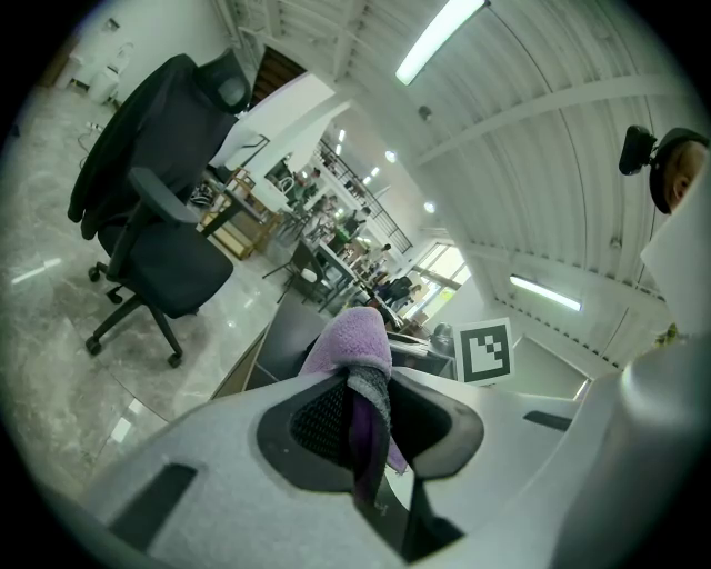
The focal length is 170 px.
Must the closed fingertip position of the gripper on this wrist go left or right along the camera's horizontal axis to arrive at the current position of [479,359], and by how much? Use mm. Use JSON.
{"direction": "right", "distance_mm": 110}

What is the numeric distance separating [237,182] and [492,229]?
3714 mm

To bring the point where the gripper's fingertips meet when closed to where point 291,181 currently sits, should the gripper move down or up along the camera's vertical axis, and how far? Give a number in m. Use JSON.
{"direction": "up", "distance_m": 1.559}

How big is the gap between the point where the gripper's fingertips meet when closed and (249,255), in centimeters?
231.1

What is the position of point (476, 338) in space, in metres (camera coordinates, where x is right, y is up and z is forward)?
(0.115, -0.053, 0.148)

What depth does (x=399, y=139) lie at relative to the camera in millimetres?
2150

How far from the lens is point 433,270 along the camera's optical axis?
5.294 m

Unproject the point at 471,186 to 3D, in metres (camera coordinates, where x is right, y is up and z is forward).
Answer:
(1.611, 1.466, 2.008)

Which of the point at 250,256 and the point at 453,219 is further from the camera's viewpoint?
the point at 453,219

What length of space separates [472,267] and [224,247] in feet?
14.340

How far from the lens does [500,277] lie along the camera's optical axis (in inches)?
119.58

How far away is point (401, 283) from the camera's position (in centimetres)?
327.6

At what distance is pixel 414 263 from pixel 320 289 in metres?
3.719

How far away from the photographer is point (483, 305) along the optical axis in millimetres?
4019

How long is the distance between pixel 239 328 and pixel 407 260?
5.121m

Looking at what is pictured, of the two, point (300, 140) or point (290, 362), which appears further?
point (300, 140)

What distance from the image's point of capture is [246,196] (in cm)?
203.3

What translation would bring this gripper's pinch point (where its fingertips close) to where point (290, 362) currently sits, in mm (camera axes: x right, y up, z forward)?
(-103, -50, 93)

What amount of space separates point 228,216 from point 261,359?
35.54 inches

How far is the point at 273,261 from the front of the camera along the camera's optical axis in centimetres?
237.7

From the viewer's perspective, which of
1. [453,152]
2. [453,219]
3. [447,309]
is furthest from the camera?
[447,309]

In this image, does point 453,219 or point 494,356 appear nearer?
point 494,356

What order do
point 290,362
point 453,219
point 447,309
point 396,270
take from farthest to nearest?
1. point 396,270
2. point 447,309
3. point 453,219
4. point 290,362

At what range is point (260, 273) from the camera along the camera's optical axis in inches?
73.00

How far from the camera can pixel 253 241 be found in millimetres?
1840

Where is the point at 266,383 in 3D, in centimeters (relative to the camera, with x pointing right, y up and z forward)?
(-10.1, -10.4, 14.9)

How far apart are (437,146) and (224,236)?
2.958 m
